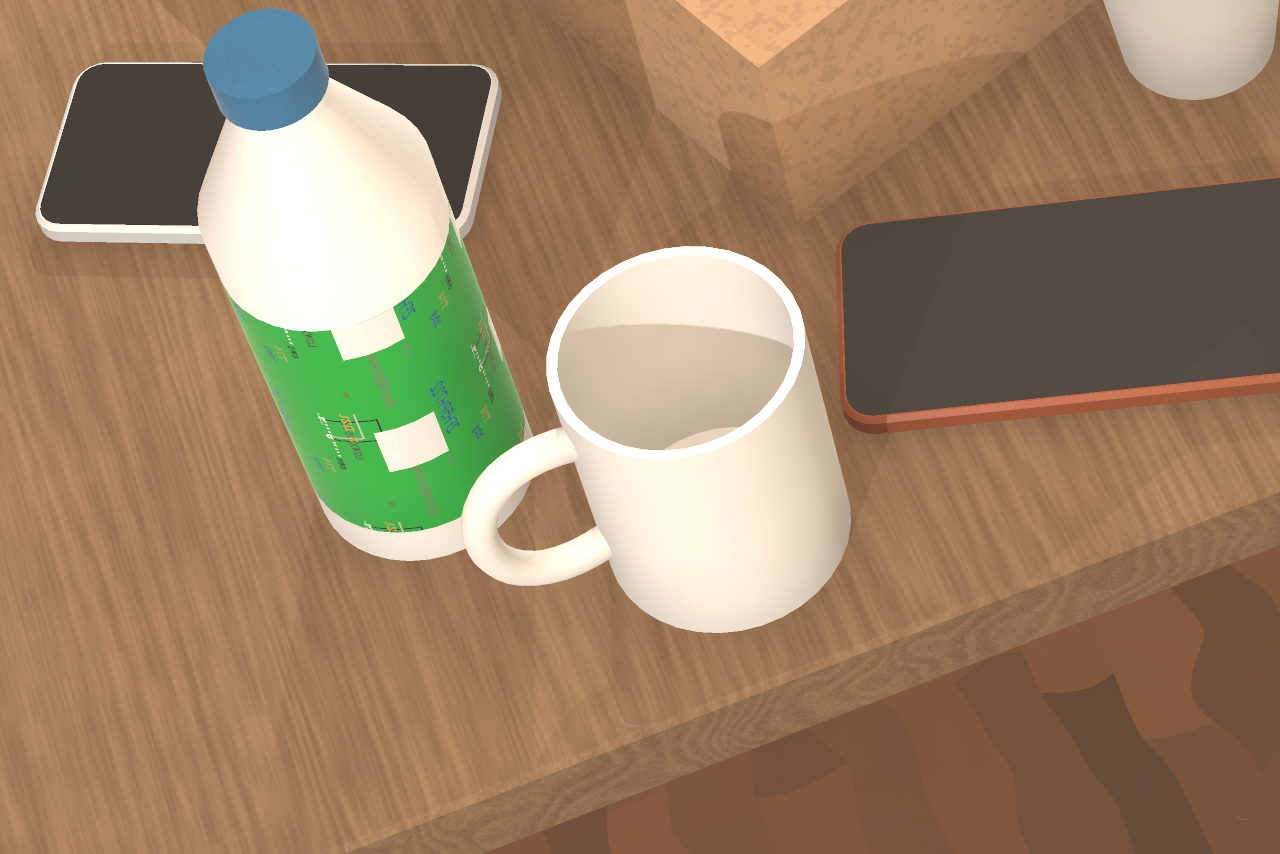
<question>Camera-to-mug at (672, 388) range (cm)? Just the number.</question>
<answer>115.7</answer>
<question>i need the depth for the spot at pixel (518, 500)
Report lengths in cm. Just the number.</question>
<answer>117.8</answer>
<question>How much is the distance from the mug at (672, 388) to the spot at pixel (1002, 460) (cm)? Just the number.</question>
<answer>9.6</answer>
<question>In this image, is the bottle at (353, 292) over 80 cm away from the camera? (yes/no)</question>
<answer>yes</answer>
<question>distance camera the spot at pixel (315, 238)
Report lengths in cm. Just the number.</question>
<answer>106.2</answer>
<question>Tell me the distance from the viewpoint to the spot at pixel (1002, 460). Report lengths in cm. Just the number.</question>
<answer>115.7</answer>
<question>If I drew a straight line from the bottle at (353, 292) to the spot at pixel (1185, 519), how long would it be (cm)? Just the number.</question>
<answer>24.3</answer>
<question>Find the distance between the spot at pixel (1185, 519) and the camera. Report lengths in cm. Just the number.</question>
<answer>113.4</answer>
